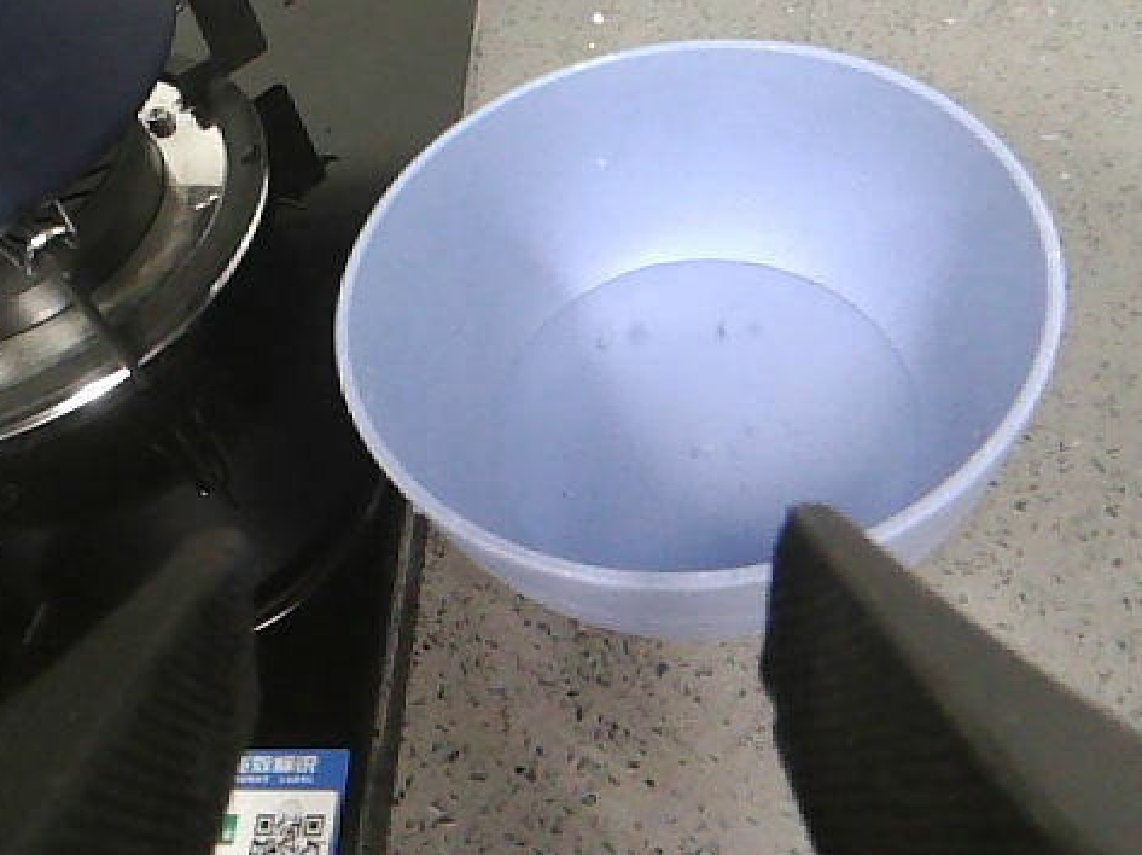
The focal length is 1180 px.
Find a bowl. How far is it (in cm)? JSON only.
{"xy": [701, 288], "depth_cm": 32.6}
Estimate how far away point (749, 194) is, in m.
0.322
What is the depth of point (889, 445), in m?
0.282
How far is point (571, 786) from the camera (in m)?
0.255
